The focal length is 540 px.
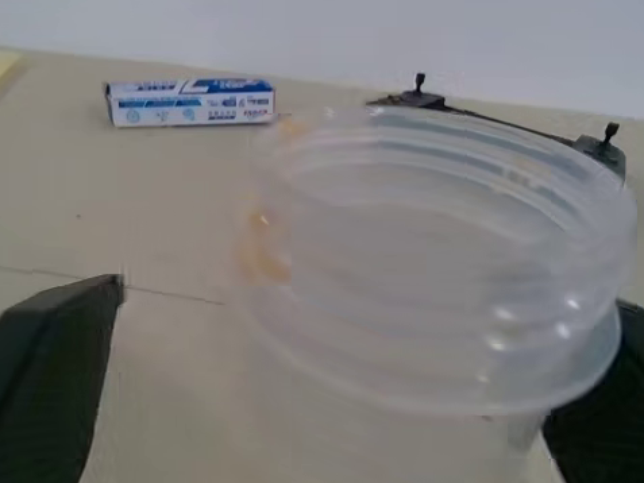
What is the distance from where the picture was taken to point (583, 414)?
0.08 meters

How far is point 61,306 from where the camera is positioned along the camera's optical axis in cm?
7.1

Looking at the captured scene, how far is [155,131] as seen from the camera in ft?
1.65

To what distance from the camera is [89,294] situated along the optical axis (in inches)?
3.20

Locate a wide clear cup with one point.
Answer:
(440, 292)

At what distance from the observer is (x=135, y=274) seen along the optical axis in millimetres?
318

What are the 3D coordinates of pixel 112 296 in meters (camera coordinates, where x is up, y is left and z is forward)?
(-0.010, 0.037, 0.090)

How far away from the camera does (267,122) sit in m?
0.54

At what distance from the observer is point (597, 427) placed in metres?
0.08

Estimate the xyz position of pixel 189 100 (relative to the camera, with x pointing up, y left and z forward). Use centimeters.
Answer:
(13.4, 12.6, 50.5)

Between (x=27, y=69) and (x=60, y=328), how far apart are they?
65.1 cm

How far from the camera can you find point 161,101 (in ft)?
1.63

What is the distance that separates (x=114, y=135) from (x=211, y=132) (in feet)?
0.30
